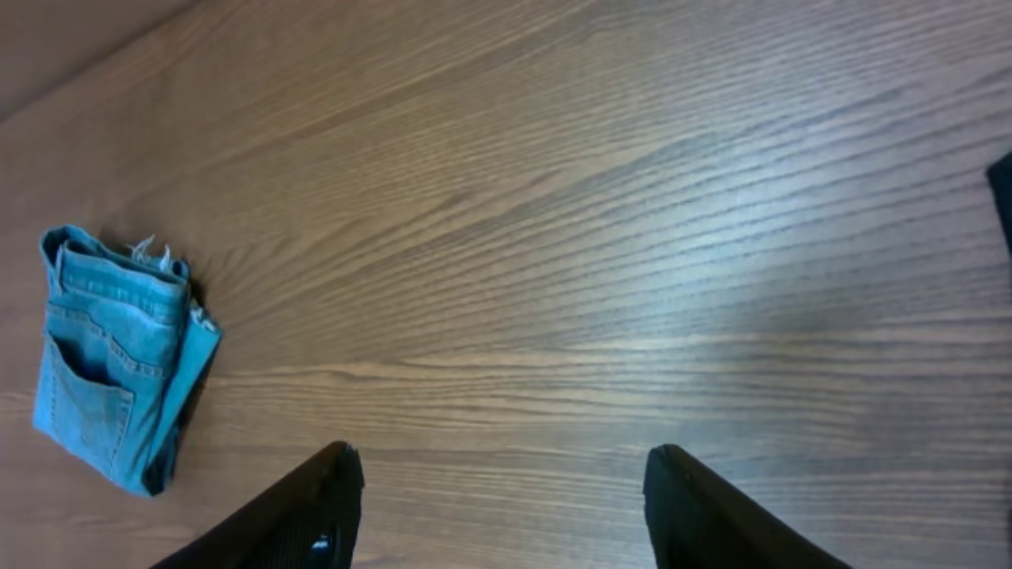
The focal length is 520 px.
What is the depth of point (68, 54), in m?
0.577
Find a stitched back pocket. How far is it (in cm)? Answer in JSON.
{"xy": [89, 403], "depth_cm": 52.1}
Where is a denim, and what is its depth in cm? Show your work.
Position in the image: (132, 337)
Edge pixels: (122, 486), (130, 256)
Apparent size = √((130 - 122)² + (486 - 256)²) = 230 px
Real size ≈ 23.8 cm
Distance = focal length × real size / apparent size = 520 × 23.8 / 230 = 53.8 cm
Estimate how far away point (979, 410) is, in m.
0.255
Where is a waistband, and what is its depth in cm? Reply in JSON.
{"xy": [89, 269], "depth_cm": 50.1}
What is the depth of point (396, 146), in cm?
40.8
